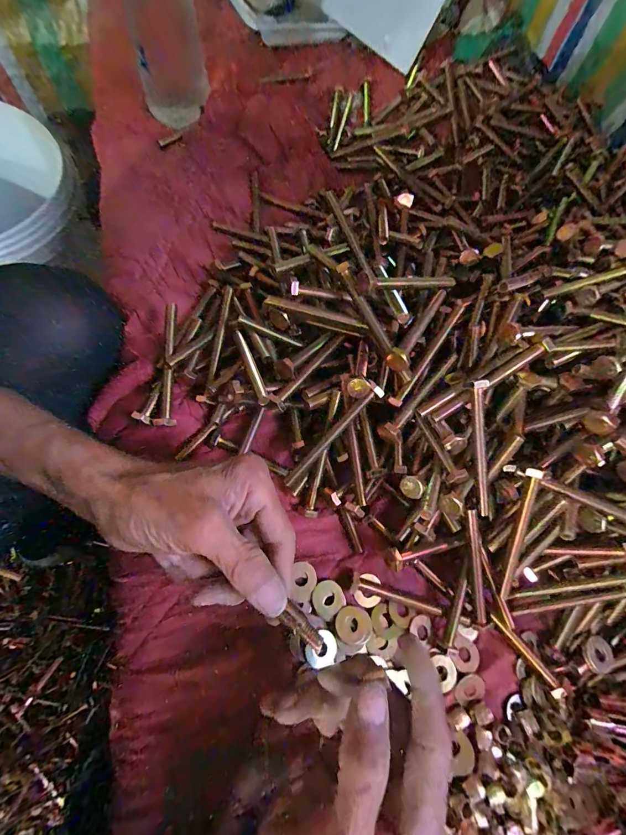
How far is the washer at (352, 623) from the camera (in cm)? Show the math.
Opposite edges: (352, 605), (352, 646)
Real size ≈ 3.1 cm
Size in the image = 646 - 605 = 41 px
Focal length ≈ 340 px
Depth = focal length * real size / size in the image = 340 * 3.1 / 41 = 25.7 cm
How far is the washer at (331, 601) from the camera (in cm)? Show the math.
Opposite edges: (339, 586), (315, 613)
Real size ≈ 2.8 cm
Size in the image = sqrt((339 - 315)^2 + (613 - 586)^2) = 36 px
Depth = focal length * real size / size in the image = 340 * 2.8 / 36 = 26.4 cm
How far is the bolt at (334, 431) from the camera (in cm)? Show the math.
Opposite edges: (378, 388), (284, 485)
Real size ≈ 10.5 cm
Size in the image = sqrt((378 - 284)^2 + (485 - 388)^2) = 135 px
Depth = focal length * real size / size in the image = 340 * 10.5 / 135 = 26.4 cm
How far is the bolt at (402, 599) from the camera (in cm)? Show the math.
Opposite edges: (358, 577), (441, 616)
Real size ≈ 7.3 cm
Size in the image = sqrt((441 - 358)^2 + (616 - 577)^2) = 92 px
Depth = focal length * real size / size in the image = 340 * 7.3 / 92 = 27.0 cm
